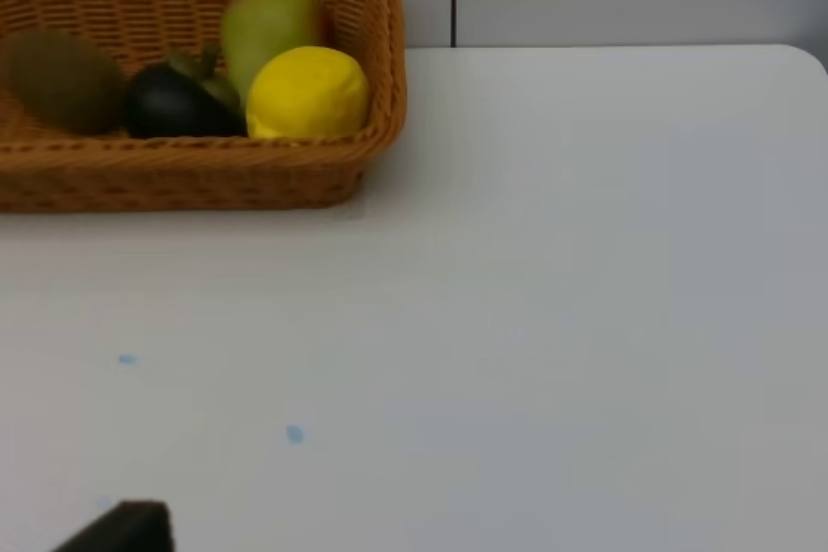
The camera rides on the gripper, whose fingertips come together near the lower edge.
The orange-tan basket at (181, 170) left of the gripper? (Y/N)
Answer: Y.
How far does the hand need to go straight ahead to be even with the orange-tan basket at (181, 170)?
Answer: About 37.6 centimeters.
